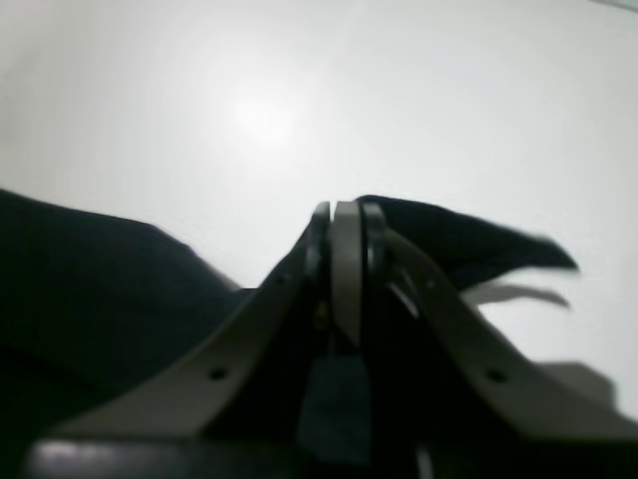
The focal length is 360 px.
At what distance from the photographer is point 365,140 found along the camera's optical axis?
30.0cm

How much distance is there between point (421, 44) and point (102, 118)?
0.34m

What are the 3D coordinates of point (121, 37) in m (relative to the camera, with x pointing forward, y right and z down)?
(0.458, -0.235, -0.242)

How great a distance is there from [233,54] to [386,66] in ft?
0.54

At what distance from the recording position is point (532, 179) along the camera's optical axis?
0.804 ft

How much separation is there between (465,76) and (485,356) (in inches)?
11.49

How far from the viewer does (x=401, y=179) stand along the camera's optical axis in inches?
10.91

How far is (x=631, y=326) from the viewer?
0.20m

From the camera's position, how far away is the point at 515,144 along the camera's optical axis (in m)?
0.26

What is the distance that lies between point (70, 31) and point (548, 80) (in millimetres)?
569

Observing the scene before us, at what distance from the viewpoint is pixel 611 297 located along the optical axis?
0.21 m

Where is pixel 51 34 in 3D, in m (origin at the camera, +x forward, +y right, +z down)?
(0.512, -0.352, -0.272)

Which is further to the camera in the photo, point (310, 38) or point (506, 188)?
point (310, 38)

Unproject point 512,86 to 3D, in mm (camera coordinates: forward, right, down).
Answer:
(273, 153, -121)

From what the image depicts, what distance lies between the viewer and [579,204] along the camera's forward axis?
22.9cm

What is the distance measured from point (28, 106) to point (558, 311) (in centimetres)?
59.8

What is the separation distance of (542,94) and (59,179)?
0.47m

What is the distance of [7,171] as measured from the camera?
44.2 cm

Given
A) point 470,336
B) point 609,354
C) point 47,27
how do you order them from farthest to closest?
point 47,27 → point 609,354 → point 470,336

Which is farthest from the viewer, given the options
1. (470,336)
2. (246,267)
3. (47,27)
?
(47,27)

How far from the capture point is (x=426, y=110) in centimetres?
29.0

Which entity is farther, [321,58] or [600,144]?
[321,58]
